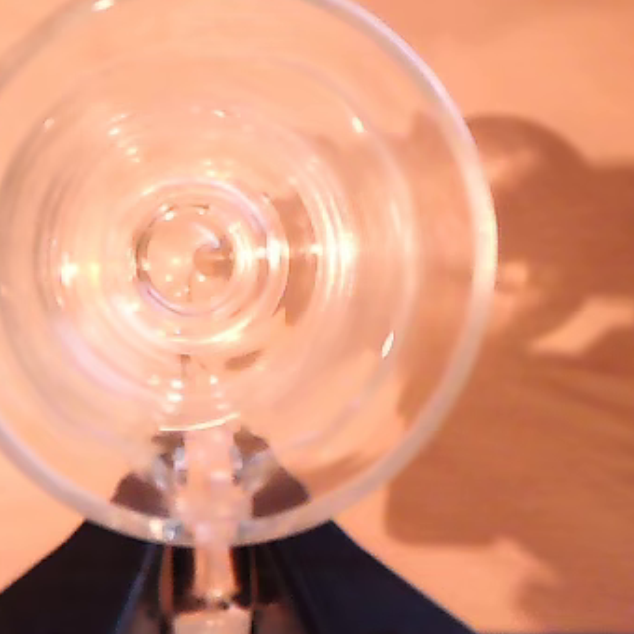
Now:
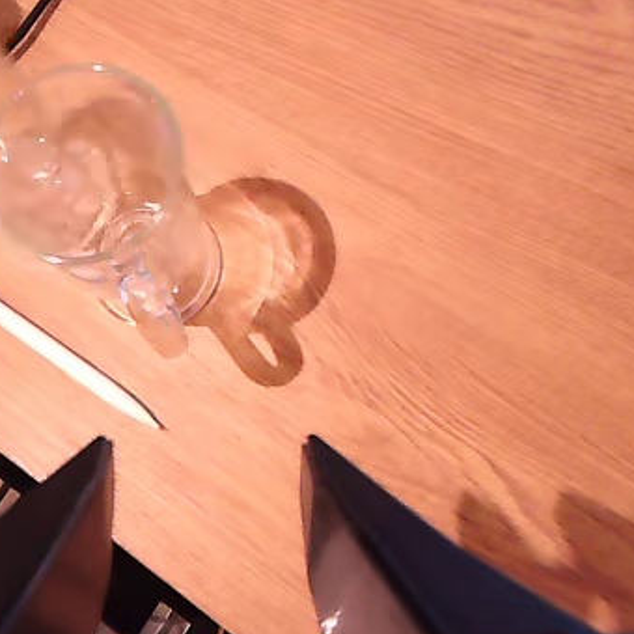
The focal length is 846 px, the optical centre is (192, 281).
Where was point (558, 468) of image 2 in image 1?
out of view
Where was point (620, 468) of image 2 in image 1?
out of view
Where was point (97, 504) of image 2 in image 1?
on the gripper
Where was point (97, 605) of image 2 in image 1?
on the gripper
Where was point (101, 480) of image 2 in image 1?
on the gripper
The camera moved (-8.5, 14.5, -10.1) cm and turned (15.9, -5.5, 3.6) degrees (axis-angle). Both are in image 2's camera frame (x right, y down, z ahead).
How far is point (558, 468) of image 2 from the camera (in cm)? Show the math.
In image 1: out of view, so can't triangulate
Depth by eye ≈ 30.8 cm
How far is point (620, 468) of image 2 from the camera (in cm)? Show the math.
In image 1: out of view, so can't triangulate
Depth by eye ≈ 30.5 cm
